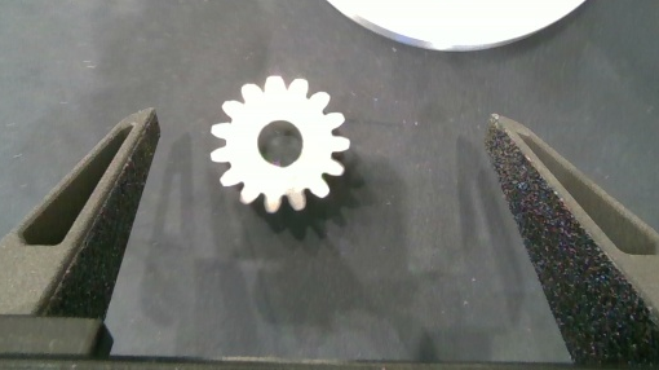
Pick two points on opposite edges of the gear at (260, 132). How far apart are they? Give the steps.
True span ≈ 3.8 cm
Edge pixels: (224, 110), (327, 174)
Span in the image = sqrt((327 - 224)^2 + (174 - 110)^2) = 121 px
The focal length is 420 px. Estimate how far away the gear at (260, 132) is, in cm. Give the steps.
Depth = focal length * true span / span in the image = 420 * 3.8 / 121 = 13.2 cm
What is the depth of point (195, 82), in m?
0.160
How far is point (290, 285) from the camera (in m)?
0.152
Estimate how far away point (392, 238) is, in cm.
15.3
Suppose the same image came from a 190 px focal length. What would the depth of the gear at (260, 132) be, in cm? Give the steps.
Depth = focal length * true span / span in the image = 190 * 3.8 / 121 = 6.0 cm
